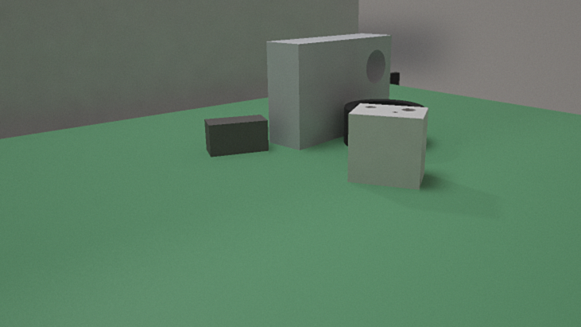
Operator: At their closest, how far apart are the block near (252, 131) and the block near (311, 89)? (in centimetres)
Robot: ~1.1cm.
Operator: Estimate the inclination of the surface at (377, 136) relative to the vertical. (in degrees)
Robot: ~0 degrees.
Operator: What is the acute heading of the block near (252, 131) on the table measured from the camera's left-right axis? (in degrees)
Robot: ~18 degrees.
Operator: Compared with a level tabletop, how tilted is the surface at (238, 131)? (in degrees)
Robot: ~90 degrees.
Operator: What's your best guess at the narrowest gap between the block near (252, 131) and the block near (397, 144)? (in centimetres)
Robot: ~12.4cm.
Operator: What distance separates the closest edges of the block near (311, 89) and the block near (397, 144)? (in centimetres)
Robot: ~9.3cm.
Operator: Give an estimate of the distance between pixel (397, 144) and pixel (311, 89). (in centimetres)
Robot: ~17.0cm.
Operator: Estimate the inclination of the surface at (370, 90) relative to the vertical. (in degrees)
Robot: ~0 degrees.
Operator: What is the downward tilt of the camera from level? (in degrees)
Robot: ~19 degrees.
